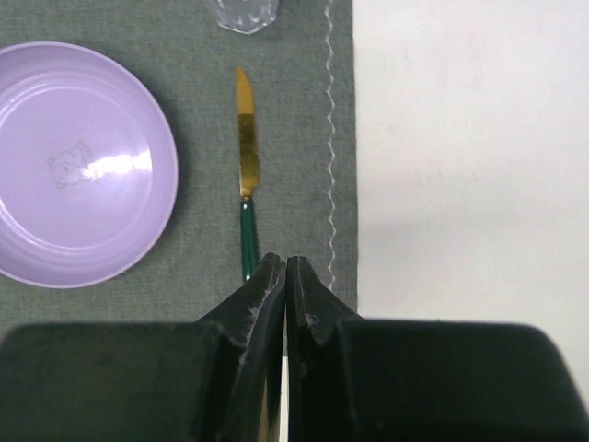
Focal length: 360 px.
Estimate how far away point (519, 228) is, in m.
0.333
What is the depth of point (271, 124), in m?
0.316
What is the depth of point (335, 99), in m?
0.314
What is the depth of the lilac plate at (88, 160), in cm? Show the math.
Actual span: about 19.0 cm
Edges: (89, 50), (89, 284)
Apparent span = 284 - 50 = 234 px
Distance = focal length * actual span / apparent span = 360 * 19.0 / 234 = 29.2 cm
